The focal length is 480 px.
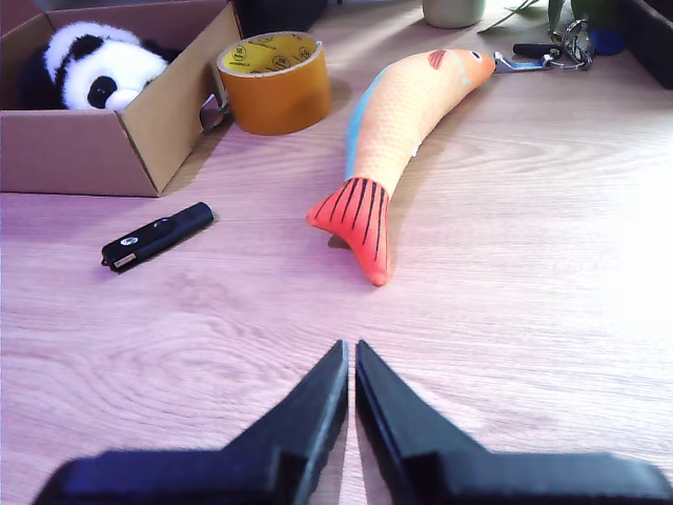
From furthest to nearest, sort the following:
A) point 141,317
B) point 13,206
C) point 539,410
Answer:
1. point 13,206
2. point 141,317
3. point 539,410

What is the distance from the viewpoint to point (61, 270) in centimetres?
30.3

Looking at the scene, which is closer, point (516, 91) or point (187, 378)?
point (187, 378)

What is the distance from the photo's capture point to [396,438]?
0.082 metres

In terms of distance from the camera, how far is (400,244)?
28.6cm

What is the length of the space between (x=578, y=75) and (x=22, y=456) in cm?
46.0

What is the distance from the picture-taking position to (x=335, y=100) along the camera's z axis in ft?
1.384

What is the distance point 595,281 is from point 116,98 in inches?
12.75

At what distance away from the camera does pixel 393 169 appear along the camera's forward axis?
29.1cm

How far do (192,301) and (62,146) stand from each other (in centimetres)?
15.2

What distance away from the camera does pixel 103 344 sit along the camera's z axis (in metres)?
0.258

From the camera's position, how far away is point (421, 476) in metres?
0.063

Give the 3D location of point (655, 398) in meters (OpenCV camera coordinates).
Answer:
(0.133, 0.062, 0.204)

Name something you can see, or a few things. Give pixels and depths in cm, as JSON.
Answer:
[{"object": "tape roll", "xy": [271, 82], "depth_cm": 35.9}, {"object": "fish plush", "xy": [405, 126], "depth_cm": 30.5}, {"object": "black USB stick", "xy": [157, 235], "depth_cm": 30.2}]

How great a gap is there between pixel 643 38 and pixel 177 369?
1.425 feet

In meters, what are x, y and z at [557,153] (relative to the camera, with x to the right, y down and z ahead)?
(0.148, -0.069, 0.332)

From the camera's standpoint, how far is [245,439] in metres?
0.081
